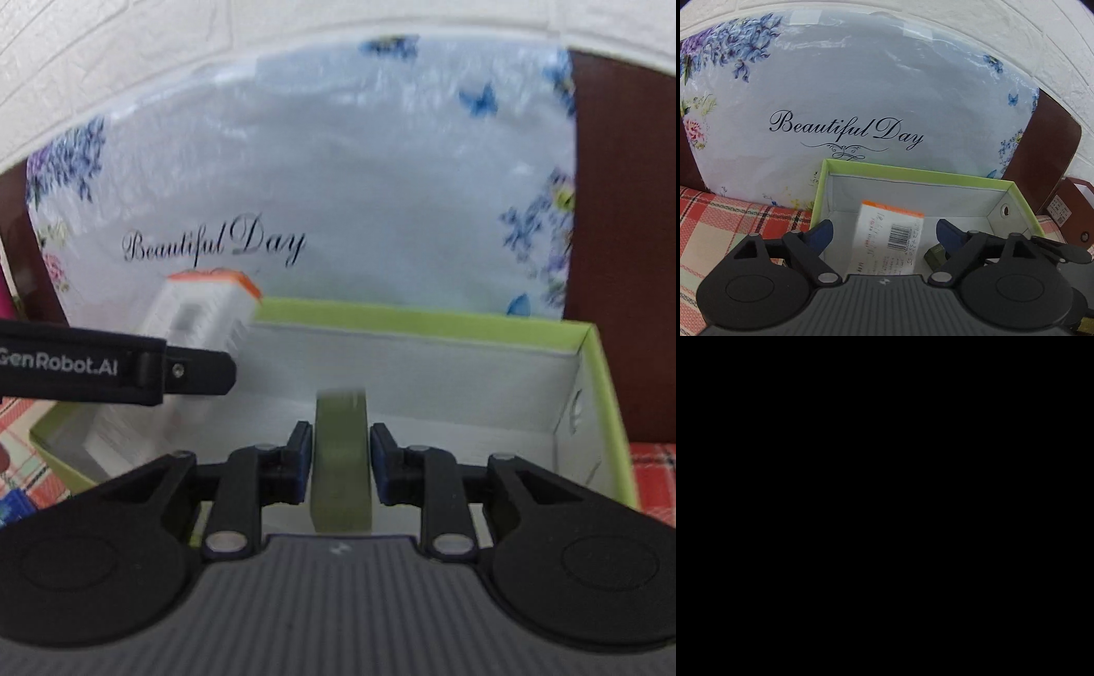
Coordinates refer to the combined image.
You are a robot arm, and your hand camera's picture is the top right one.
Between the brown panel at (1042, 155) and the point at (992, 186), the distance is 5in.
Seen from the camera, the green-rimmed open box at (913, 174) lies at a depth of 9in.
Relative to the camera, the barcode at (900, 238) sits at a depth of 5in.
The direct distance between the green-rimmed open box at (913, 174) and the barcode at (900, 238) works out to 4in.
